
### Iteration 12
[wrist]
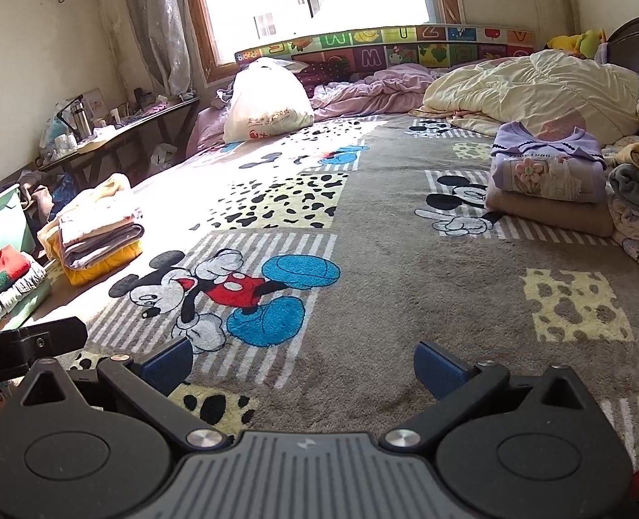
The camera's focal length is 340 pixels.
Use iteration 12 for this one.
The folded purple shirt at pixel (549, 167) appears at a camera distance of 426 mm.

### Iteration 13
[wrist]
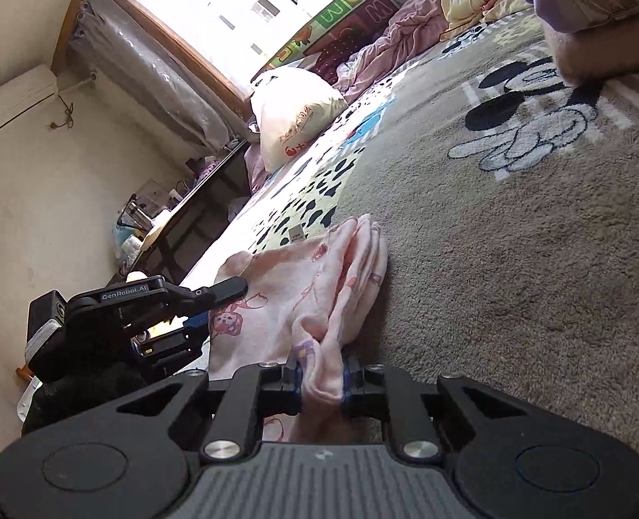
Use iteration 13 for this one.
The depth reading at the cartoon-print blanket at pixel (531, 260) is 132 mm.
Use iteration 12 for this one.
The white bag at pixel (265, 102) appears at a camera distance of 1245 mm.
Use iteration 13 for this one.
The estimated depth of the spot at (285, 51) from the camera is 1486 mm.
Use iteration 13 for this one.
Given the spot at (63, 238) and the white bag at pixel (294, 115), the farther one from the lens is the spot at (63, 238).
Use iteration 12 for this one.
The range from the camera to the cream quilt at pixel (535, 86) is 748 mm.
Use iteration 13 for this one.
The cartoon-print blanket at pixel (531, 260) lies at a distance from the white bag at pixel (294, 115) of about 1053 mm.
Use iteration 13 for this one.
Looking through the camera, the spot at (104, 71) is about 1732 mm away.
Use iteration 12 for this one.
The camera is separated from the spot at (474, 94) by 950 mm.
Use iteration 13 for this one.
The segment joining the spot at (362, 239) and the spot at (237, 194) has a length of 2196 mm.
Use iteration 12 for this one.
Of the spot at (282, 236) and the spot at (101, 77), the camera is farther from the spot at (101, 77).
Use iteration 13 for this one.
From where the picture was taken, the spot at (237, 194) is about 2267 mm away.
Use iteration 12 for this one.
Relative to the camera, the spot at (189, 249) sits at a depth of 588 mm.
